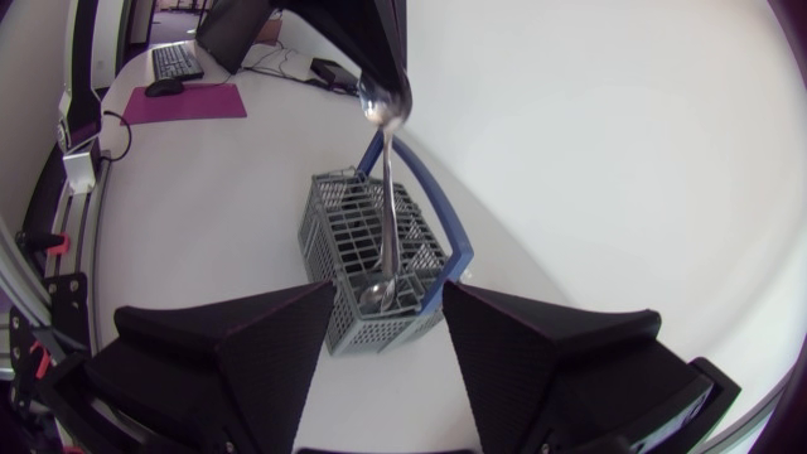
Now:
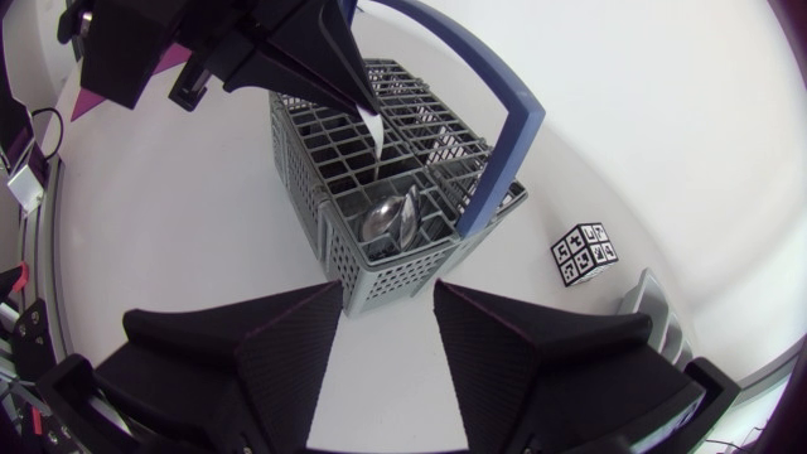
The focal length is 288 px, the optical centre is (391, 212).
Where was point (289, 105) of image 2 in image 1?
[327, 206]
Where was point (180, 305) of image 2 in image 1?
hidden
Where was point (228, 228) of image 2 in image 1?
[257, 276]
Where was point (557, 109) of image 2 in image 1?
[525, 228]
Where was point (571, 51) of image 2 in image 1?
[545, 181]
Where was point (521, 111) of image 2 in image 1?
[458, 253]
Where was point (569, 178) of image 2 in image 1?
[521, 288]
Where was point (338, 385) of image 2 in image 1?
[320, 401]
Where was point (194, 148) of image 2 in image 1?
[234, 204]
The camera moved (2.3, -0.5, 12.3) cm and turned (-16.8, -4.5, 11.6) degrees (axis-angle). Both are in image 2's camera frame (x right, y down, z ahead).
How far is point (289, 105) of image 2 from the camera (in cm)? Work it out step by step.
Same point in image 1: (327, 206)
Lens distortion: too large to triangulate
Estimated depth ≈ 20.9 cm
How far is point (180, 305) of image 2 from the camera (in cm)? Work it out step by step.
Same point in image 1: hidden, so can't triangulate
Estimated depth ≈ 20.3 cm
